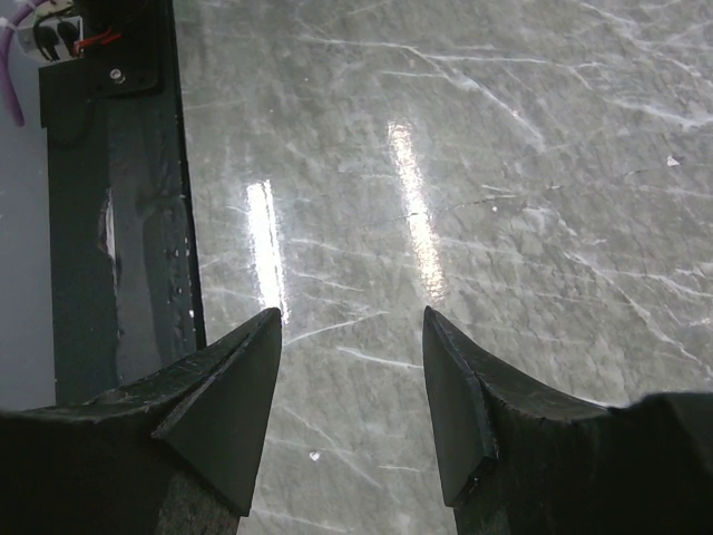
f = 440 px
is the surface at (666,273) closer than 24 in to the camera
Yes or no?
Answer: yes
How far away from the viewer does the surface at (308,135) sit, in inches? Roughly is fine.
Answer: about 15 in
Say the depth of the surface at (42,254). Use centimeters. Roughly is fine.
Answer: about 37 cm
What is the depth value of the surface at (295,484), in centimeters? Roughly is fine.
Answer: about 33 cm
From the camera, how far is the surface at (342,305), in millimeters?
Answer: about 356 mm
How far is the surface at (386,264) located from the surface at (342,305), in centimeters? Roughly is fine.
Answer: about 5 cm
